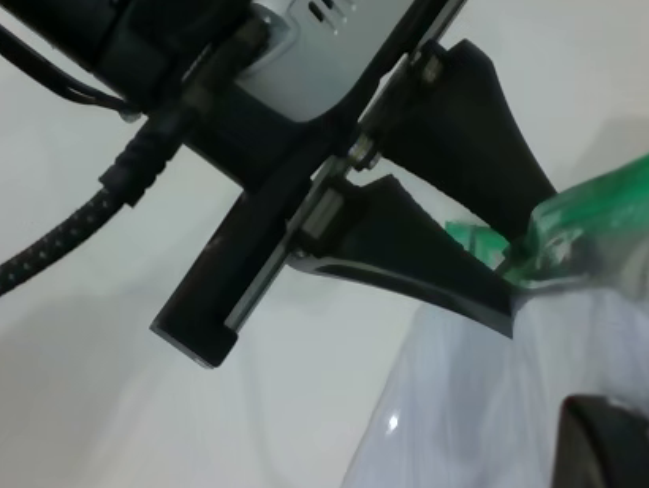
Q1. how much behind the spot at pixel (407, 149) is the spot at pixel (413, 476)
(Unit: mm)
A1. by 118 mm

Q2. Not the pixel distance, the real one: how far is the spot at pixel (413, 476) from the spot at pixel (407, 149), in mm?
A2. Straight line: 162 mm.

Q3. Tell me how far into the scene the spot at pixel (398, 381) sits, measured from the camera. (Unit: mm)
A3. That's 391 mm.

